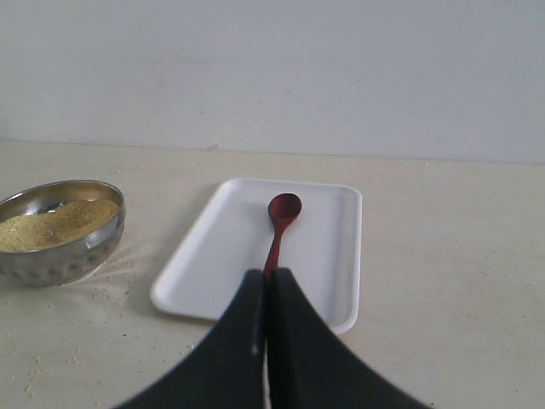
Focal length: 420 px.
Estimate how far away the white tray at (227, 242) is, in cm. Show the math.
Real size ≈ 19.7 cm
Edge pixels: (182, 241), (360, 261)
Size in the image = √((360 - 182)² + (261 - 241)²) = 179 px
Depth = focal length × real size / size in the image = 420 × 19.7 / 179 = 46.2 cm
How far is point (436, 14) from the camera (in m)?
0.558
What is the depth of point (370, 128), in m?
0.658
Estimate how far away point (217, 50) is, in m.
0.634
